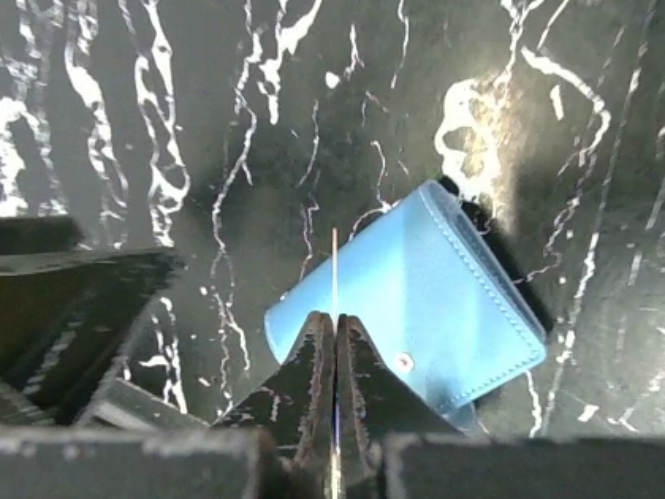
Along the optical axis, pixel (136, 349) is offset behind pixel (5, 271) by 17.7 cm.
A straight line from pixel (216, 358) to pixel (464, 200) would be 16.7 cm long.
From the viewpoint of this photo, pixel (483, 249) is 22.7 cm away.
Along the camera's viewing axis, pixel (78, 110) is 34.4 cm out.
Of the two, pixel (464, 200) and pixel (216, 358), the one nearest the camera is pixel (464, 200).
